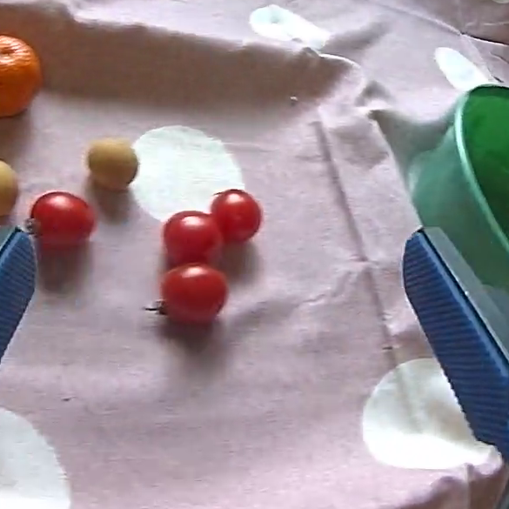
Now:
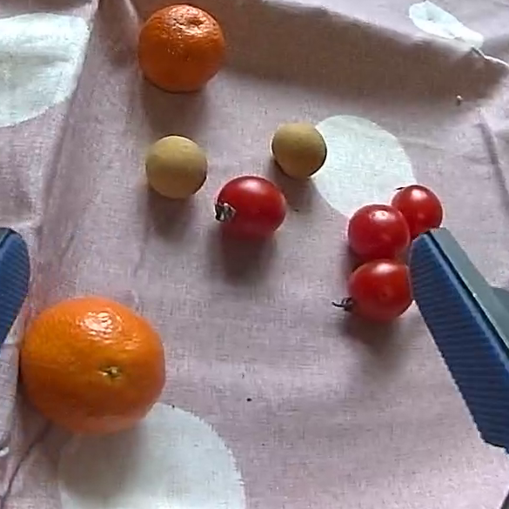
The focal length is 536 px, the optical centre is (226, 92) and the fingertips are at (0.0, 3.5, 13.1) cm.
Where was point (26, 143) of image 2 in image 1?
out of view
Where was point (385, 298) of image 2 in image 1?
[195, 300]
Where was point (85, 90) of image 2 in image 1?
out of view
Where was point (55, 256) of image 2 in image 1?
out of view
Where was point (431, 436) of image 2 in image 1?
[262, 433]
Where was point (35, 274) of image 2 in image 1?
out of view
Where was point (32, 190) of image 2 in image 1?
out of view
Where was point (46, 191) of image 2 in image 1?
out of view
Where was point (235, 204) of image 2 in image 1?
[41, 219]
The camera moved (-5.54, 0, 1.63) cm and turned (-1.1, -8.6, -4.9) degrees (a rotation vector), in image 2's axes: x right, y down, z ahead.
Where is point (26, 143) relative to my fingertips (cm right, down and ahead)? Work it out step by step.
In image 1: out of view, so can't triangulate
Depth by eye ≈ 18.9 cm
Right of the camera ≈ -7.4 cm
Down from the camera ≈ 1.9 cm
Offset = (right, down, depth) - fingertips = (-7.4, 1.9, 18.9) - (0.0, 3.5, 13.1) = (-7.4, -1.6, 5.8) cm
Between the fingers? no
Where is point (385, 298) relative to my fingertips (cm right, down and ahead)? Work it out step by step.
In image 1: (195, 300)
Lens distortion: too large to triangulate
Depth by eye ≈ 20.6 cm
Right of the camera ≈ 6.7 cm
Down from the camera ≈ 8.7 cm
Offset = (right, down, depth) - fingertips = (6.7, 8.7, 20.6) - (0.0, 3.5, 13.1) = (6.7, 5.2, 7.5) cm
Between the fingers? no
